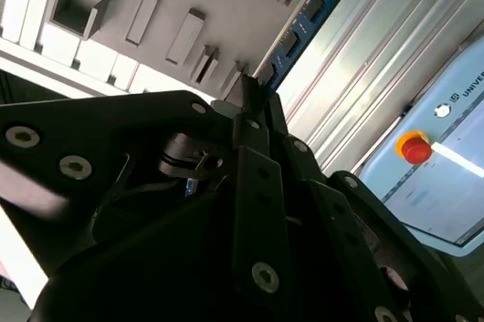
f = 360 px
Query: For my lab report, what is the width of the red button located at column 415, row 149 (inches)? Roughly is fine. Just the number.
Result: 1
